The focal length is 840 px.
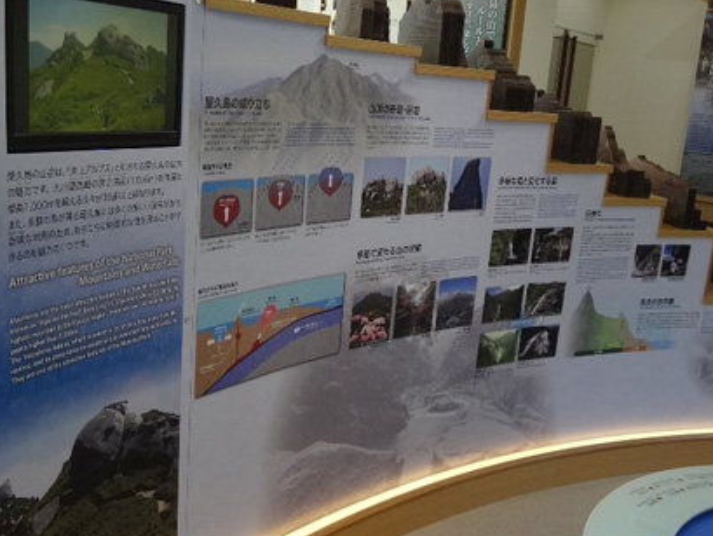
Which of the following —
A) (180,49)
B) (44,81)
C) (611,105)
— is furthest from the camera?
(611,105)

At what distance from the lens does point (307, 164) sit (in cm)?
280

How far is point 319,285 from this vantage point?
2.99 meters

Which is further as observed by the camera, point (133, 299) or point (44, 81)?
point (133, 299)

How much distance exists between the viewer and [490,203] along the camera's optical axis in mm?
3548

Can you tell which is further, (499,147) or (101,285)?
(499,147)

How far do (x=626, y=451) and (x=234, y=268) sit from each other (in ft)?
8.44

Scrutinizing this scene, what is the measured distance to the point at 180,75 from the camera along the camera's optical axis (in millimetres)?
2269

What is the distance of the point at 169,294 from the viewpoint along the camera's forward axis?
2397mm

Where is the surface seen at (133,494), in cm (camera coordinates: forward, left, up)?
(239, 64, -65)

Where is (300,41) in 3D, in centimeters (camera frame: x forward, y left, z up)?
(265, 18, 71)

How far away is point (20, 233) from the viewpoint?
6.26ft

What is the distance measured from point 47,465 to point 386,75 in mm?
1720

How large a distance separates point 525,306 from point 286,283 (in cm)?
138

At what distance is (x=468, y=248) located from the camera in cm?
353

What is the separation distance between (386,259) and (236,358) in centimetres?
78

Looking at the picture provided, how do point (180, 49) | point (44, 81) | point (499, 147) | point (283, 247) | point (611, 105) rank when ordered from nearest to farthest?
point (44, 81) → point (180, 49) → point (283, 247) → point (499, 147) → point (611, 105)

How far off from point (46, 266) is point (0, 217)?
0.58 feet

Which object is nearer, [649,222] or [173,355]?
[173,355]

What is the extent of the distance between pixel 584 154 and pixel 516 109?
1.47 feet

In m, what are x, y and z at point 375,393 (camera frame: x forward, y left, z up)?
(3.33, -0.08, -0.50)

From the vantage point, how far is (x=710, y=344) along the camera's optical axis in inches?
171

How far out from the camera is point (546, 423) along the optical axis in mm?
4062
